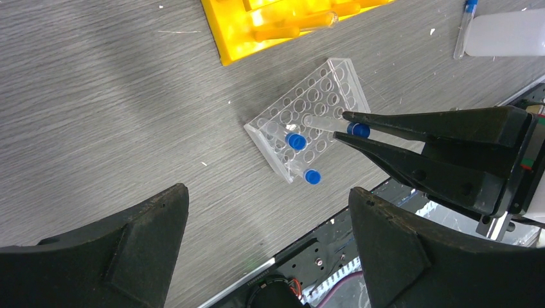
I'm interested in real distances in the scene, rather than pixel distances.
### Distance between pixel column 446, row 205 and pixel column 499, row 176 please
Between pixel column 446, row 205 and pixel column 499, row 176, the distance is 2.4 in.

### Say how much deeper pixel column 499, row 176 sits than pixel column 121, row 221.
The depth of pixel column 499, row 176 exceeds that of pixel column 121, row 221 by 2.5 in.

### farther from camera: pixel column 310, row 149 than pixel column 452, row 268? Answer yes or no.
yes

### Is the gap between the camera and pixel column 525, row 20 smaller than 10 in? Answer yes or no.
no

